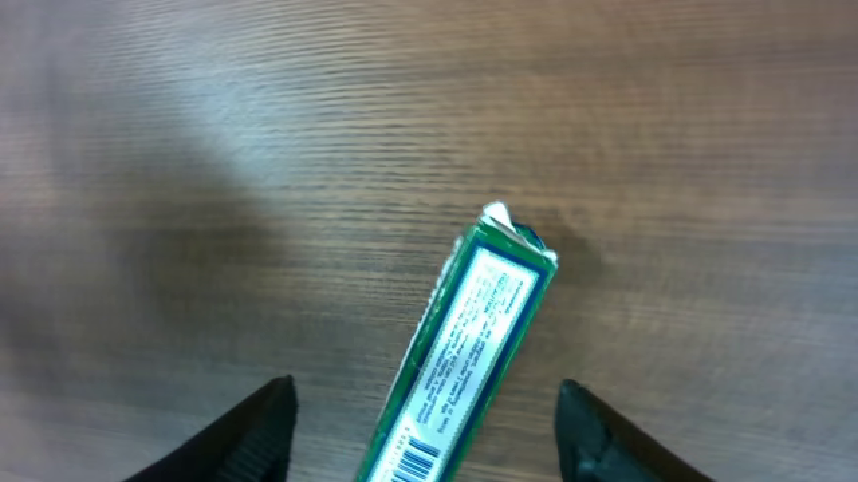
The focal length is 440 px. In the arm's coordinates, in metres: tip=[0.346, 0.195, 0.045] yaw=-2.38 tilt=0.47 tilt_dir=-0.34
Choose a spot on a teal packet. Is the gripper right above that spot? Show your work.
Teal packet: at (499, 269)
Spot straight below the gripper: (447, 361)
Error right in the image ≈ 0.014 m
Error up in the image ≈ 0.027 m
Image right, in the arm's axes = (cos(yaw), sin(yaw)) = (cos(-2.38), sin(-2.38)) = (-0.724, -0.690)
Image up, in the arm's axes = (-sin(yaw), cos(yaw)) = (0.690, -0.724)
Move = error right × image right + error up × image up = 0.014 × (-0.724, -0.690) + 0.027 × (0.690, -0.724) = (0.008, -0.029) m
Target = tip + move = (0.346, 0.195) + (0.008, -0.029) = (0.354, 0.166) m
Length of the move = √(0.008² + (-0.029)²) = 0.030 m
Lined up (within 0.02 m)? 0.030 ≥ 0.02, so no
